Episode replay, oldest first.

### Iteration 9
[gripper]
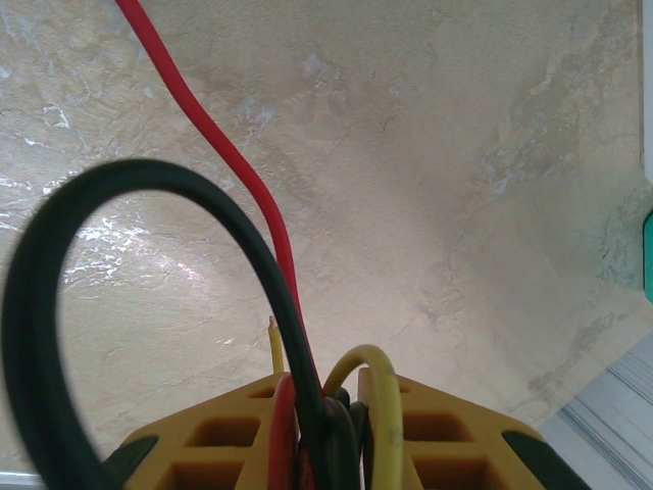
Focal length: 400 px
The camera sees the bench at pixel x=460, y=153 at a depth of 23 cm.
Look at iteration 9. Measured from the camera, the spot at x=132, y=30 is 13 cm away.
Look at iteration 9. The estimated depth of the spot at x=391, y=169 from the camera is 21 cm.

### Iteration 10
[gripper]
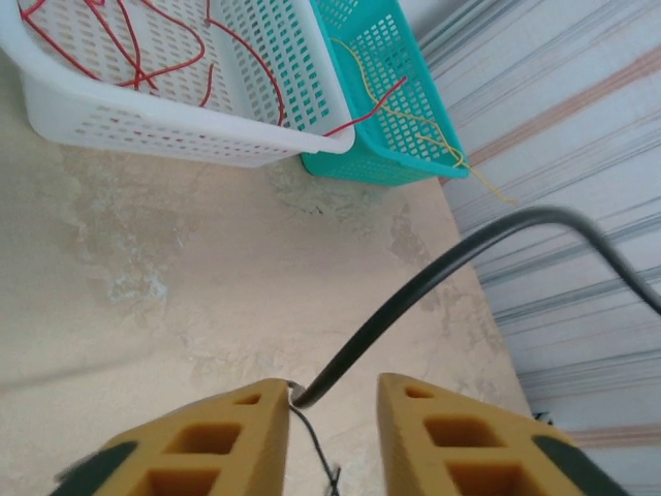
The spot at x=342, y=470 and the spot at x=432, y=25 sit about 82 cm from each other.
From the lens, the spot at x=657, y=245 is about 60 cm away.
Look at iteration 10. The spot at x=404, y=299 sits 9 cm from the camera.
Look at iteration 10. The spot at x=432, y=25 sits 82 cm from the camera.
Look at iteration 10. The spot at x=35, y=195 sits 26 cm from the camera.
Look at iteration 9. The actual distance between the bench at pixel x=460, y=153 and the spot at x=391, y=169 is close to 5 cm.
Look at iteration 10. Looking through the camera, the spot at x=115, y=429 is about 24 cm away.
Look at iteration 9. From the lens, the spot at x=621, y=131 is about 28 cm away.
